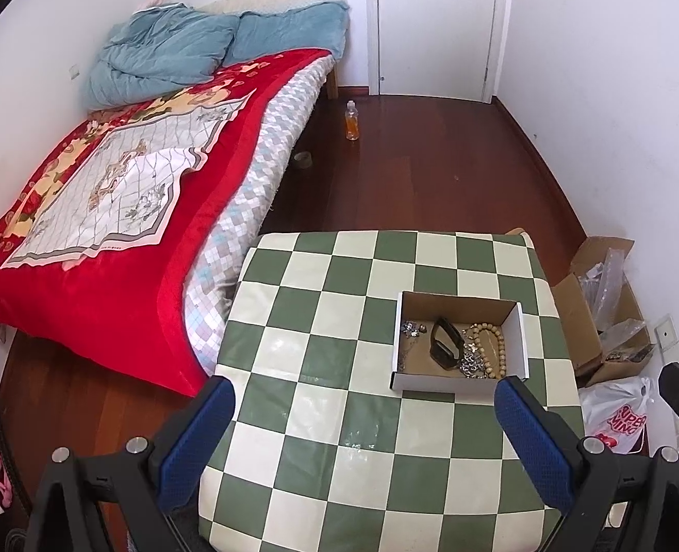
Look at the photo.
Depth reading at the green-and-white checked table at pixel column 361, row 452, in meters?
0.374 metres.
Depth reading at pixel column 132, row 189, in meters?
0.752 metres.
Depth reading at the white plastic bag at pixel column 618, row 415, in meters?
0.527 metres.
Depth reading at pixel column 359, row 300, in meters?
0.519 metres.
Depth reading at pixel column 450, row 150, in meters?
1.572 metres.
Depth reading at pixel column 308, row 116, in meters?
1.096 metres.
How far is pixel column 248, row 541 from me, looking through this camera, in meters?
0.300 metres.
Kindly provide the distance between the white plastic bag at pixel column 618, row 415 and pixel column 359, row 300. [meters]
0.773 metres.
